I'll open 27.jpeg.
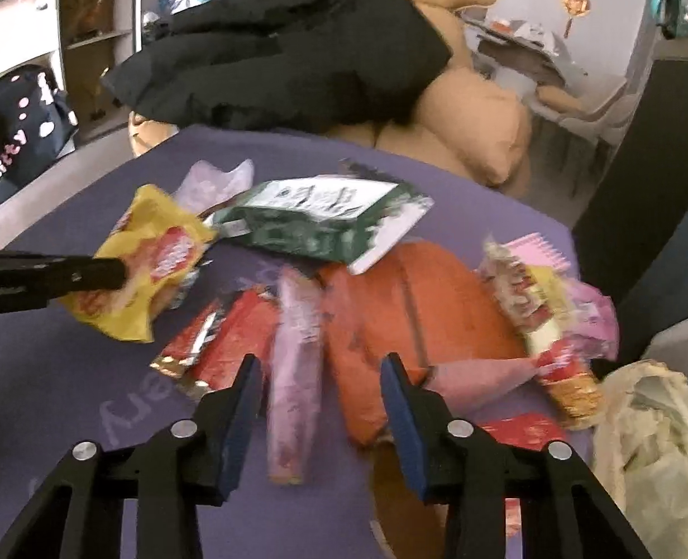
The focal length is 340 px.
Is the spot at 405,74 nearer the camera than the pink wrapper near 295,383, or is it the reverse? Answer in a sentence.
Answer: That's the pink wrapper near 295,383.
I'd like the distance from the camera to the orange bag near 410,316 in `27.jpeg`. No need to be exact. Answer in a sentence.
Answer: I'd estimate 19 cm.
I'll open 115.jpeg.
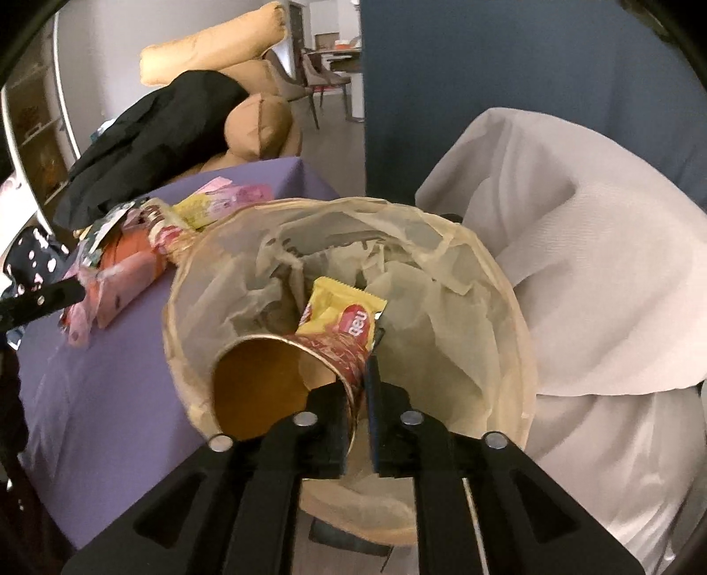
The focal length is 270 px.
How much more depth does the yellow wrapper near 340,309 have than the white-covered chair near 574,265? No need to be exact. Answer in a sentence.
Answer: The yellow wrapper near 340,309 is 10 cm farther back.
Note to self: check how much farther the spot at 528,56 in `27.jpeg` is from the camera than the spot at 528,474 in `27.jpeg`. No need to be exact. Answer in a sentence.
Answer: My estimate is 178 cm.
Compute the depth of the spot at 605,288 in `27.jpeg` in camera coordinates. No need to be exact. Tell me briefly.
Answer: Depth: 47 cm.
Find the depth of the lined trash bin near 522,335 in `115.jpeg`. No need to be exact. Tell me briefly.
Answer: Looks like 14 cm.
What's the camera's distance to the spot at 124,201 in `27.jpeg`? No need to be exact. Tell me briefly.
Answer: Around 30 cm.
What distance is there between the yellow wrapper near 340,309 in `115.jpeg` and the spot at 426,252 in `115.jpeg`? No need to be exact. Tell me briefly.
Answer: 9 cm or so.
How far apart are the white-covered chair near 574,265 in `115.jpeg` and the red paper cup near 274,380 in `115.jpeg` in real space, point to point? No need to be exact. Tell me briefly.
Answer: Best guess: 18 cm.
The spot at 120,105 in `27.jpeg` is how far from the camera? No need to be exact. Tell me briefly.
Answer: 150 cm.
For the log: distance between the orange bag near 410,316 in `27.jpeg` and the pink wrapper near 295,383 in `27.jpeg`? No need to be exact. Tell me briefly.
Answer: Just about 7 cm.
